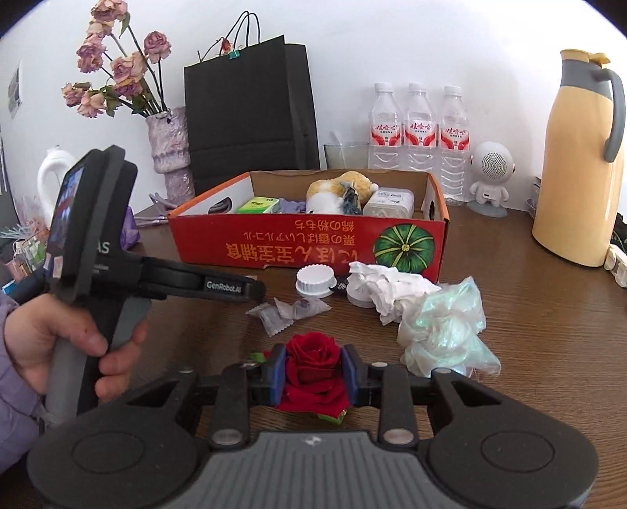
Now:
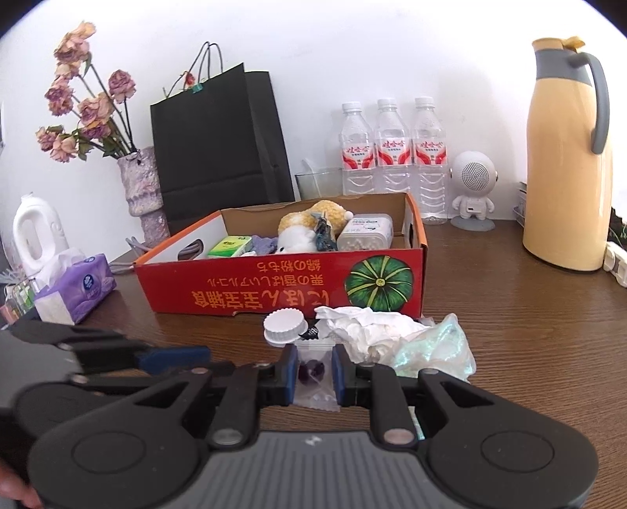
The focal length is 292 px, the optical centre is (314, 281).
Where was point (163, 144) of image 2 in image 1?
[195, 105]
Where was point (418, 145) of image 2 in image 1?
[443, 130]
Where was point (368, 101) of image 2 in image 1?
[400, 83]
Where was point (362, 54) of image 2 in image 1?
[397, 38]
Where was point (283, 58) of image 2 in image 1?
[320, 34]
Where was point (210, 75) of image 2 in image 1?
[248, 43]
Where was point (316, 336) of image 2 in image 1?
[344, 290]
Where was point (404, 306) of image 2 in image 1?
[424, 271]
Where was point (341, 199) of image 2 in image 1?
[368, 172]
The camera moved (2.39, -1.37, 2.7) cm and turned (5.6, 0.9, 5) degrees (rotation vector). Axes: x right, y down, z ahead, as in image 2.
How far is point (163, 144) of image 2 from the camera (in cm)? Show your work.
In image 1: (195, 105)
Lens distortion: too large to triangulate
Depth by eye ≈ 47.4 cm
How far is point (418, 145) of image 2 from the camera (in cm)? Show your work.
In image 1: (443, 130)
Lens distortion: too large to triangulate
Depth by eye ≈ 41.3 cm
